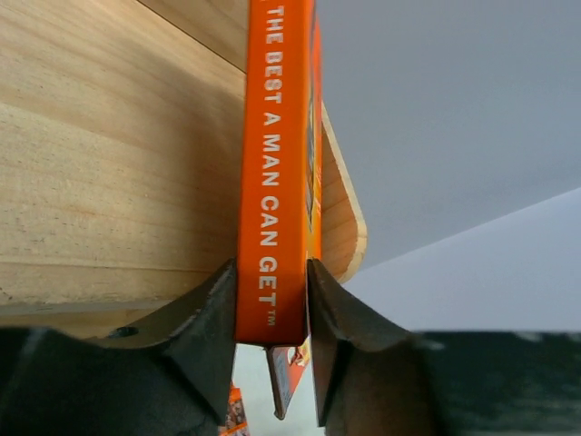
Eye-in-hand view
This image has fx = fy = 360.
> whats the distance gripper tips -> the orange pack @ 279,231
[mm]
24
